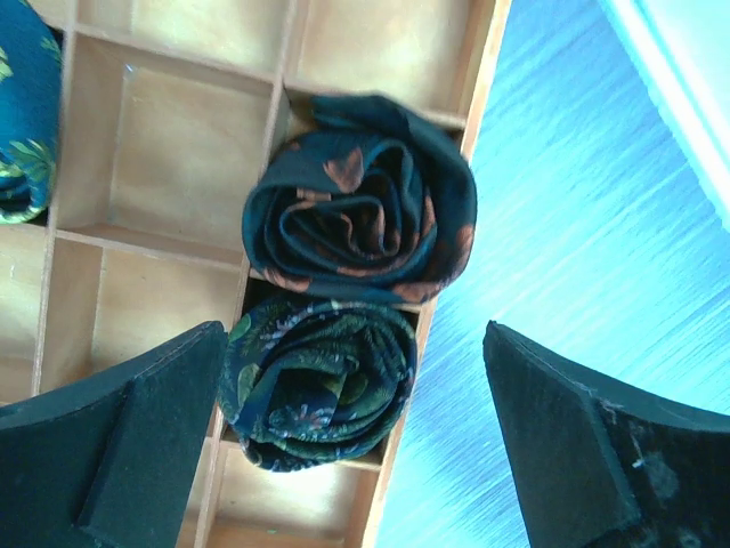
Question: So how far away from us is point (378, 466) in this picture? Roughly is fine.
Answer: ~23 centimeters

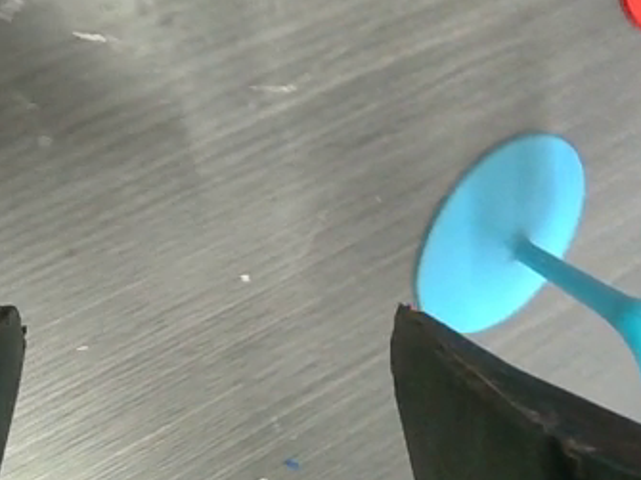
Question: So how far away from us is point (347, 400) in this picture? Roughly is fine.
Answer: ~26 centimeters

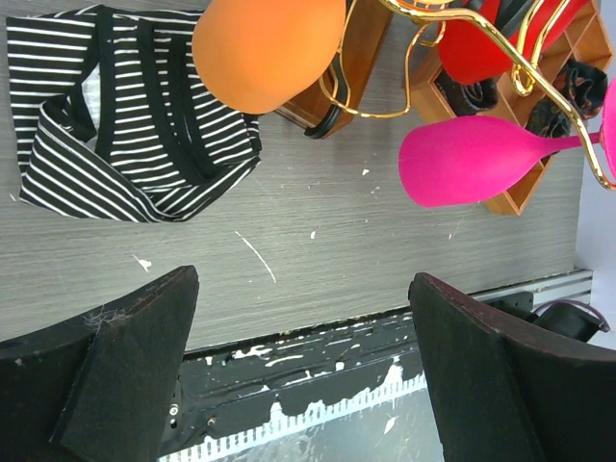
Question: So how far away from us is point (77, 97) in this picture? Roughly is fine.
Answer: ~32 centimeters

